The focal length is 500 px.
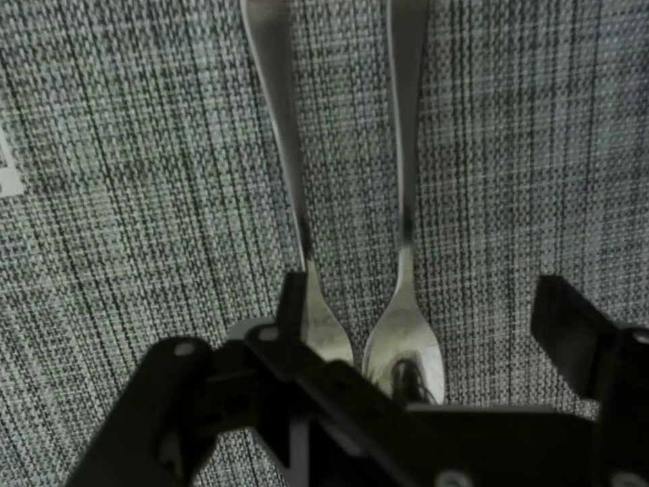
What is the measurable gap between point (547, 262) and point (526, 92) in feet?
0.220

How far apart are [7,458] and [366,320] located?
15.8 centimetres

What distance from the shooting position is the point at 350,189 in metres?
0.177

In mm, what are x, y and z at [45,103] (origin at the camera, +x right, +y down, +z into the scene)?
(-89, -45, 159)

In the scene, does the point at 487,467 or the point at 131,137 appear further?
the point at 131,137

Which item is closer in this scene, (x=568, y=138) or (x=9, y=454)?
(x=568, y=138)

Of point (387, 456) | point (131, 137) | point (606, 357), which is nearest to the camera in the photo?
point (387, 456)

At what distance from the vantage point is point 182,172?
17.0 cm

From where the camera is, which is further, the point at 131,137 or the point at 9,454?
the point at 9,454

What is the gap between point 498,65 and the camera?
0.167 metres

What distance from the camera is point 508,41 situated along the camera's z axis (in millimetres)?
164

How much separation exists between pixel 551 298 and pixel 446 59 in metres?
0.084

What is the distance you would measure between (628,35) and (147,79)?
6.29 inches

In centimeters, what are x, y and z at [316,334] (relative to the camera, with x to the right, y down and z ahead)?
(-0.3, 3.5, 19.2)

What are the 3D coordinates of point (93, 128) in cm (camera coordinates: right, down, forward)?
(-7.5, -3.7, 16.3)

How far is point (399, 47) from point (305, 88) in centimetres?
3.3

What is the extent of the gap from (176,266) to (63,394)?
7.3cm

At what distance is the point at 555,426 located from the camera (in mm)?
91

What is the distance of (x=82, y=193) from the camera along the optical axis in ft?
0.557

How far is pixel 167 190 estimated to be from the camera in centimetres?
17.2

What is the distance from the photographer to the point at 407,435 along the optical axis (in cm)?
7.7

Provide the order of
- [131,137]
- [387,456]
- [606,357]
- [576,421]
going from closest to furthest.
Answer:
[387,456] → [576,421] → [606,357] → [131,137]

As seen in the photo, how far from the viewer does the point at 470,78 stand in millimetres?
168
